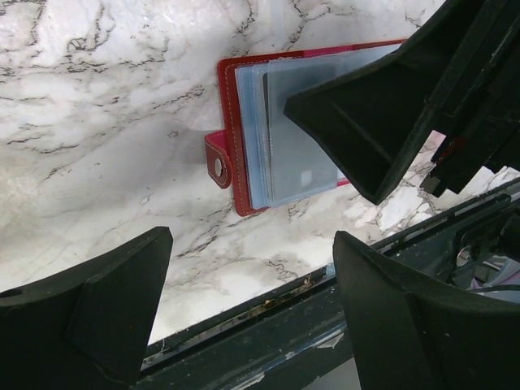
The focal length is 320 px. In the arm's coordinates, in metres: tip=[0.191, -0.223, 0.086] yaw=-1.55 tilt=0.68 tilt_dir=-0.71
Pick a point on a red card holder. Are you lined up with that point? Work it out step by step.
Red card holder: at (223, 175)
Going straight down, the gripper lands at: (199, 189)
Error right in the image ≈ 0.000 m
Error up in the image ≈ 0.022 m
Image right, in the arm's axes = (cos(yaw), sin(yaw)) = (cos(-1.55), sin(-1.55)) = (0.021, -1.000)
Image up, in the arm's axes = (-sin(yaw), cos(yaw)) = (1.000, 0.021)
Move = error right × image right + error up × image up = 0.000 × (0.021, -1.000) + 0.022 × (1.000, 0.021) = (0.022, 0.000) m
Target = tip + move = (0.191, -0.223) + (0.022, 0.000) = (0.213, -0.223) m
Distance to move = √(0.022² + 0.000²) = 0.022 m
Lined up (within 0.02 m)? 0.022 ≥ 0.02, so no
